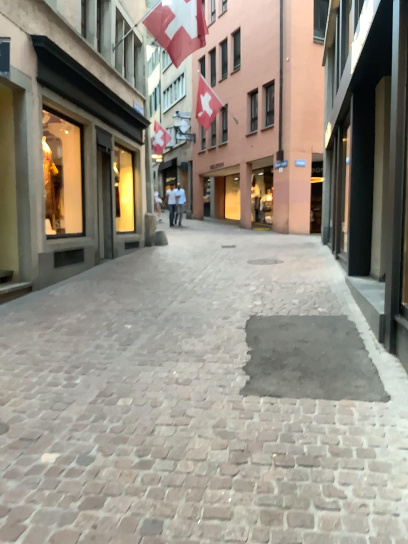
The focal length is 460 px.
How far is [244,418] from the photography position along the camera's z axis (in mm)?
2646

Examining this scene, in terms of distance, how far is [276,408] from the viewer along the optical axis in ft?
9.06

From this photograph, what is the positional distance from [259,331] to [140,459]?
2.25 meters

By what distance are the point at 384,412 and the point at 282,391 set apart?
63 cm

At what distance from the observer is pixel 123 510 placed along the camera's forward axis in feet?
6.22

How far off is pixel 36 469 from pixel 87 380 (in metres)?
1.06

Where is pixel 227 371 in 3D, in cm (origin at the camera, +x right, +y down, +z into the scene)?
(18, 78, 335)

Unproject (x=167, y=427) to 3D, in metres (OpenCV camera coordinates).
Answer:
(-0.20, 0.91, 2.58)

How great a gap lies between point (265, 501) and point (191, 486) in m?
0.33

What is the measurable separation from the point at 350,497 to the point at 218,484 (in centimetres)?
56

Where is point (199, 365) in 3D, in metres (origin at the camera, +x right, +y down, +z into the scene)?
(-0.03, 0.76, 3.49)

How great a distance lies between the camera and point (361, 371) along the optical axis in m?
3.25

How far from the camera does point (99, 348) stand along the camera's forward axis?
393 cm

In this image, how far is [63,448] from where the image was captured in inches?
94.3

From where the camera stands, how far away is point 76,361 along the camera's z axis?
11.9 feet

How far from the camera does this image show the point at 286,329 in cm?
436

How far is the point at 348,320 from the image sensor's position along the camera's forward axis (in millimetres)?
4512
